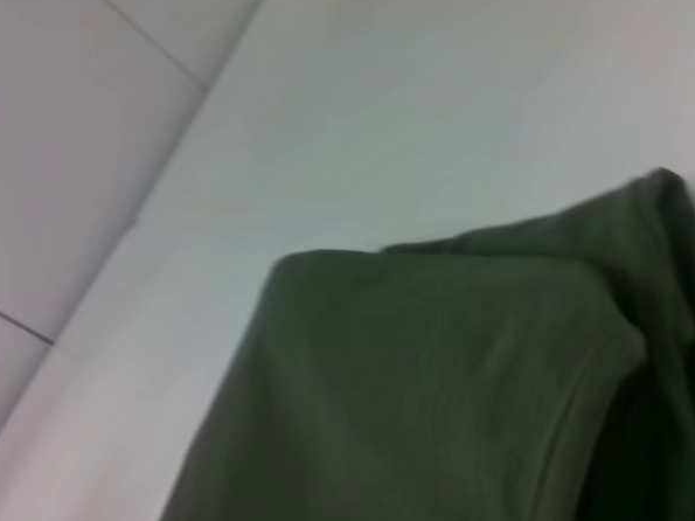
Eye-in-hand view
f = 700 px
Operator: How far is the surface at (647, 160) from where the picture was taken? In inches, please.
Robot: Maybe 12.0 inches.
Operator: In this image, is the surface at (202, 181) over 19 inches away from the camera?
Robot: yes
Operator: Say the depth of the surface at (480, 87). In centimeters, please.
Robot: Estimated at 44.2 centimeters.
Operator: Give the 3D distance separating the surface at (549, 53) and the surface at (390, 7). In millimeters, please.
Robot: Straight line: 262 millimeters.
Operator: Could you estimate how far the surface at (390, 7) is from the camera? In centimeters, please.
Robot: 63.6 centimeters from the camera.
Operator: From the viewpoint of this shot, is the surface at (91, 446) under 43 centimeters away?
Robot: no
